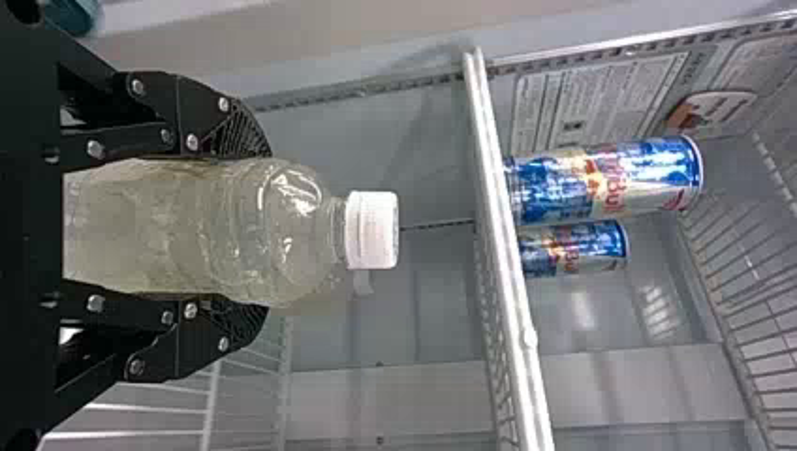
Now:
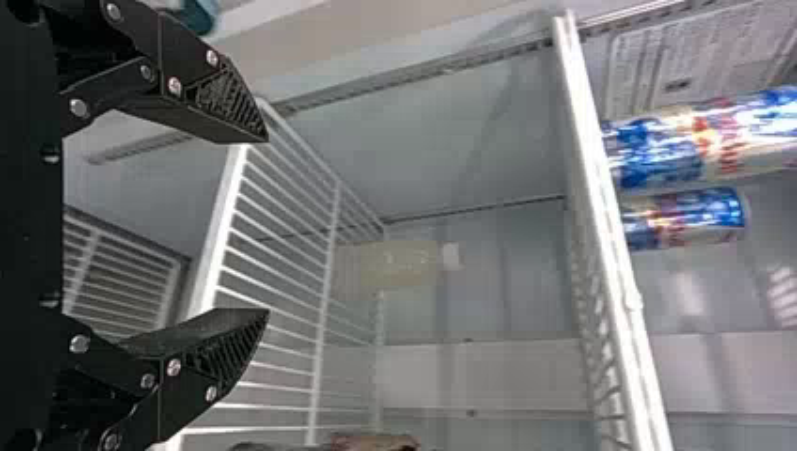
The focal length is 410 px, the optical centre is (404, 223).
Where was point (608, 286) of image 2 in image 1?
[507, 324]
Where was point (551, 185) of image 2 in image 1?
[462, 210]
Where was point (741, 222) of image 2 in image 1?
[623, 253]
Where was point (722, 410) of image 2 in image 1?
[608, 422]
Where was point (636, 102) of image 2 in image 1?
[537, 138]
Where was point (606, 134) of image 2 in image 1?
[509, 169]
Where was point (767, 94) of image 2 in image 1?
[642, 144]
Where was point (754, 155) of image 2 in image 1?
[633, 197]
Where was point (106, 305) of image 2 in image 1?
out of view
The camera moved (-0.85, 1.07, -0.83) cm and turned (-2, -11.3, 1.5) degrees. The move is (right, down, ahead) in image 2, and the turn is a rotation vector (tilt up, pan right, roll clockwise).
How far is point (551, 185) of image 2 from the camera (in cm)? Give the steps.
Same point in image 1: (462, 210)
Lens distortion: small
Without the rotation = (462, 210) rotated by (2, 11.3, -1.5) degrees = (548, 192)
Parallax in y = 192 - 185 = 7 px, too small to triangulate
Estimated depth ≈ 54.6 cm
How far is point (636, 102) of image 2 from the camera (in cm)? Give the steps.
Same point in image 1: (537, 138)
Lens distortion: small
Without the rotation = (537, 138) rotated by (2, 11.3, -1.5) degrees = (633, 110)
Parallax in y = 110 - 102 = 8 px, too small to triangulate
Estimated depth ≈ 40.2 cm
